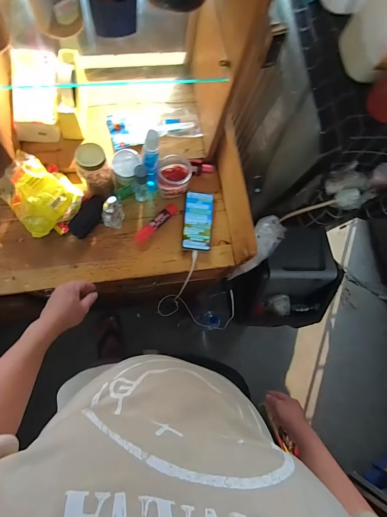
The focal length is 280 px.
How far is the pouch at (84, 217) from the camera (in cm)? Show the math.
Edges: (101, 196), (75, 237)
Actual size across the view ≈ 11.7 cm
Size in the image = √((101 - 75)² + (237 - 196)²) = 49 px
Distance from the camera = focal length × actual size / size in the image = 280 × 11.7 / 49 = 66.9 cm
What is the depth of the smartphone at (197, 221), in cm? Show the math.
Edges: (200, 192), (195, 250)
Actual size across the view ≈ 14.7 cm
Size in the image = √((200 - 195)² + (250 - 192)²) = 58 px
Distance from the camera = focal length × actual size / size in the image = 280 × 14.7 / 58 = 71.0 cm
